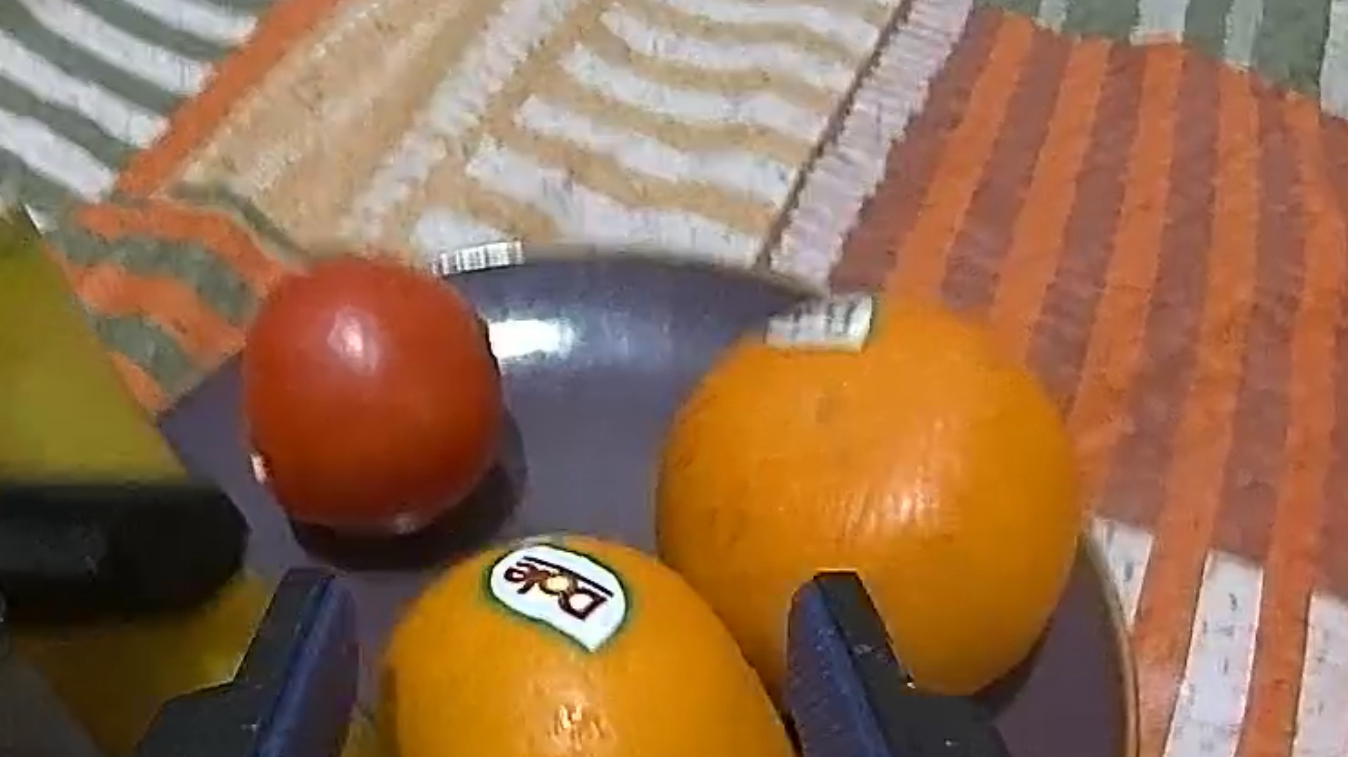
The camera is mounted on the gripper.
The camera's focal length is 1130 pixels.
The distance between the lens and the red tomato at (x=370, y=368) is 7.4 in.
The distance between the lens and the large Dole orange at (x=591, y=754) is 4.6 in.
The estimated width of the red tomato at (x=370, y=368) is 1.8 in.
